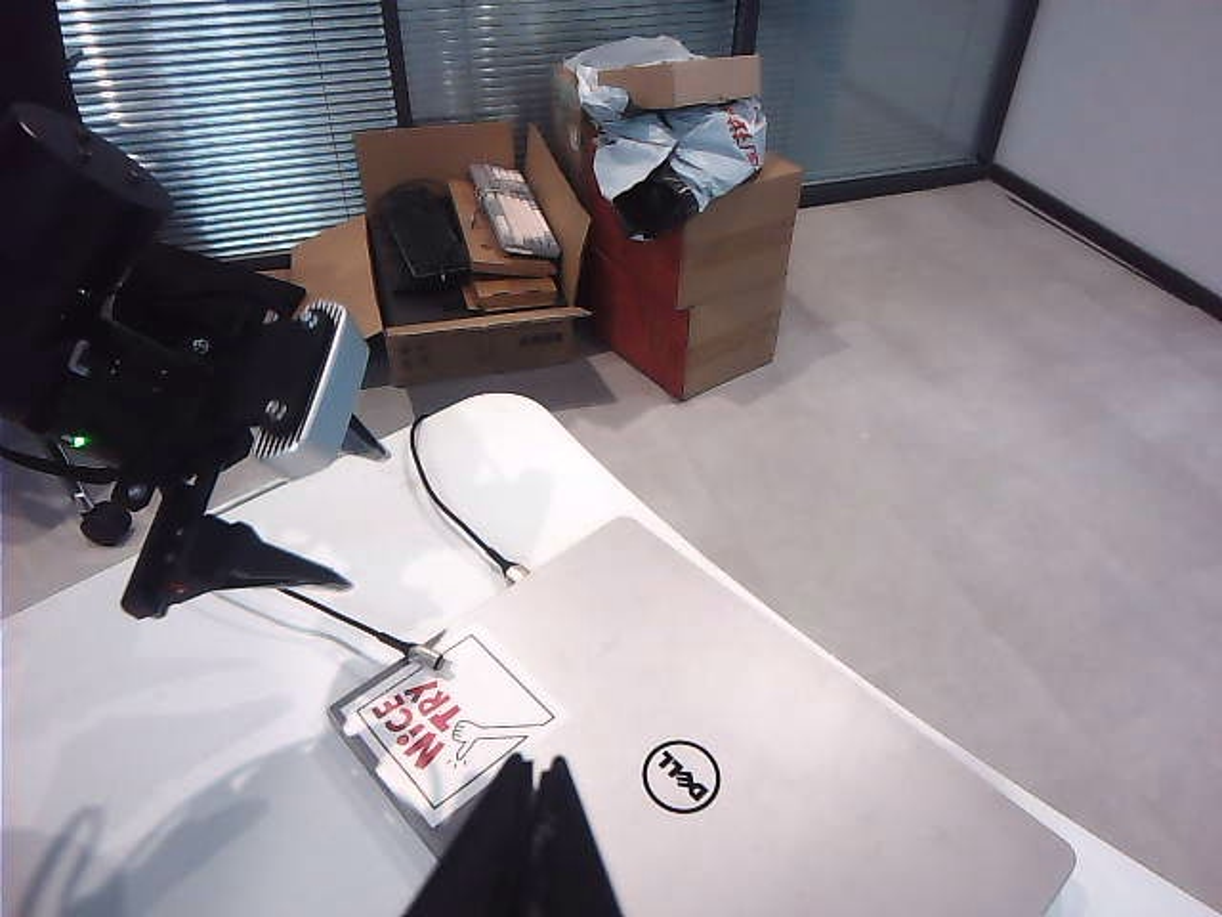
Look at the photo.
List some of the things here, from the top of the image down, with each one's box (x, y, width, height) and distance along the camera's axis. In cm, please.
white plastic bag: [565, 36, 201, 174], 156.6 cm
red and brown cardboard box: [554, 57, 248, 342], 173.7 cm
open cardboard box: [290, 122, 300, 262], 204.2 cm
silver Dell laptop: [332, 520, 743, 397], 45.6 cm

